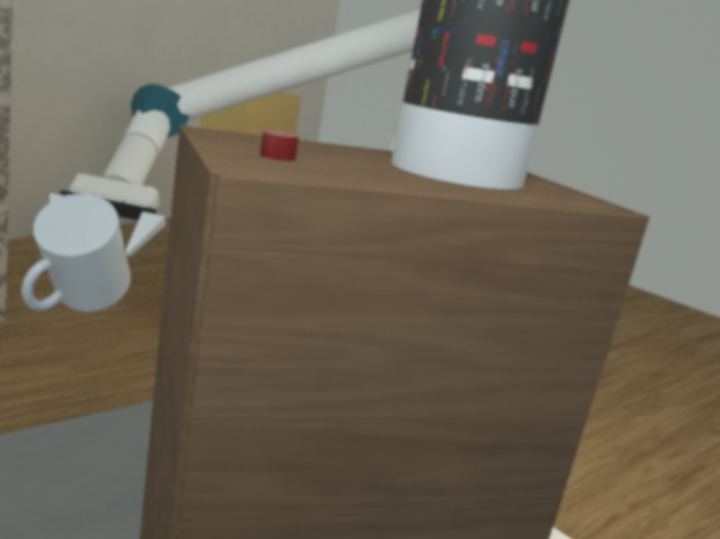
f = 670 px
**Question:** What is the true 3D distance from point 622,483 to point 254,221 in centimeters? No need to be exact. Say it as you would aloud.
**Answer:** two hundred thirty-six centimetres

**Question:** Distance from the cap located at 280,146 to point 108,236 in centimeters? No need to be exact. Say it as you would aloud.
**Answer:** thirty-three centimetres

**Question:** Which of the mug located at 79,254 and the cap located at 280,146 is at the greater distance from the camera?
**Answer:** the mug

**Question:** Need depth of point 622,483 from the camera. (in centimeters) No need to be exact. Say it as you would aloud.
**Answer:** two hundred thirty-seven centimetres

